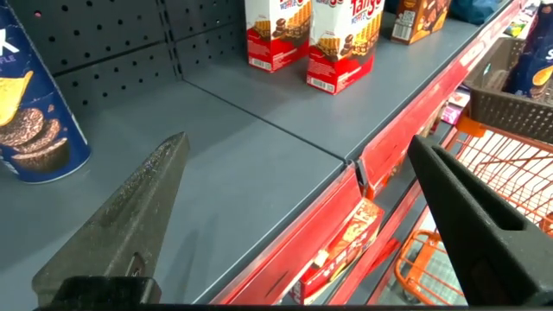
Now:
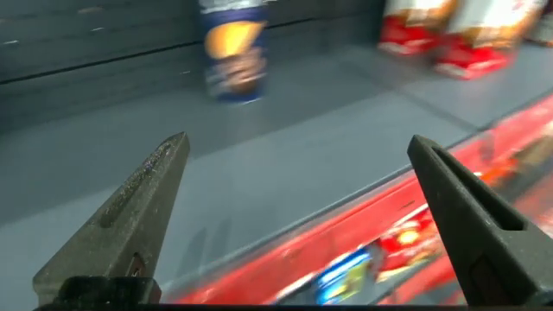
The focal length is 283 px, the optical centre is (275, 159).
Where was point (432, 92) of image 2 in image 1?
[299, 116]
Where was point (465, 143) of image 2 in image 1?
[334, 178]
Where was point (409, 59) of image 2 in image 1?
[278, 75]
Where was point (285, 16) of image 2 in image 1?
[114, 46]
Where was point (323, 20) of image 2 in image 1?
[170, 43]
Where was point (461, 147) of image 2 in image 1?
[331, 183]
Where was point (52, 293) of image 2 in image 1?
on the gripper
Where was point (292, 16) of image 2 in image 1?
[124, 45]
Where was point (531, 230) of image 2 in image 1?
on the gripper
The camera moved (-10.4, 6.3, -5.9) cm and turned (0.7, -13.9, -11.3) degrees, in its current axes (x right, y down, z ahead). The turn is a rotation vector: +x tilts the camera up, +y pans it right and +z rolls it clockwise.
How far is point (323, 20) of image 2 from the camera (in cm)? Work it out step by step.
In image 1: (170, 43)
Lens distortion: small
Corrected for the turn = (170, 43) rotated by (-0.7, 13.9, 11.3) degrees = (265, 42)
Shift in x = 265 - 323 = -58 px
Pixels from centre = 265 - 275 = -10 px
Depth = (focal length × move right - pixels from centre × move ahead) / shift = (283 × (-10.4) - (-10) × (-5.9)) / (-58) = (-2943.2 - 59) / (-58) = -3002.2 / (-58) = 51.8 cm
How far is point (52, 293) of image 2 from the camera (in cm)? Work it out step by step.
In image 1: it moves with the camera, so can't triangulate
Depth ≈ 6.2 cm
